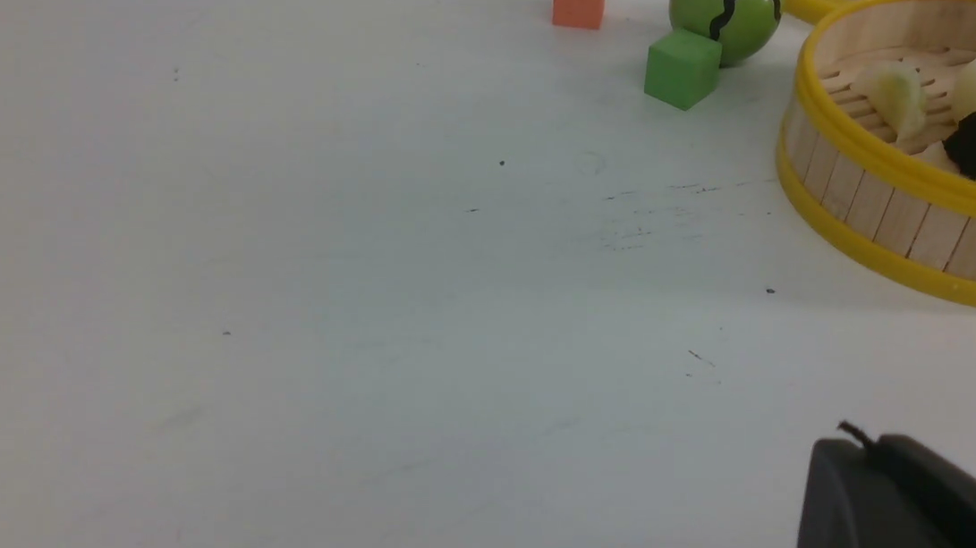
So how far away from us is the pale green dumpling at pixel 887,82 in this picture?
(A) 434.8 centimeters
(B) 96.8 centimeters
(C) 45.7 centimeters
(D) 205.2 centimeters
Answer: (C)
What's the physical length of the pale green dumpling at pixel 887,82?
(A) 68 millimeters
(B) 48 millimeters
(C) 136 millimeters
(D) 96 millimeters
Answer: (B)
